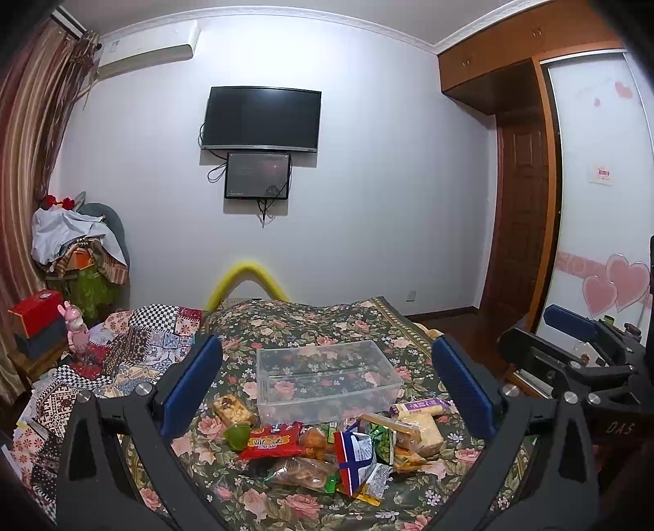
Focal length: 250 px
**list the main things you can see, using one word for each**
bin, snacks, bedspread, quilt, screens, curtain, wardrobe, door, gripper

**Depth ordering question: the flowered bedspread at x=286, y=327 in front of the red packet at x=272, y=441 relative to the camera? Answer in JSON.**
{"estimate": false}

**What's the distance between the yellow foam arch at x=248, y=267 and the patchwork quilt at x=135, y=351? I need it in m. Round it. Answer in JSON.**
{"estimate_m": 0.9}

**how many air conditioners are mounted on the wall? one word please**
one

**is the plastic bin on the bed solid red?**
no, it's clear

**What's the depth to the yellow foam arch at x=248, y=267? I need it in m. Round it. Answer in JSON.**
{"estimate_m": 1.6}

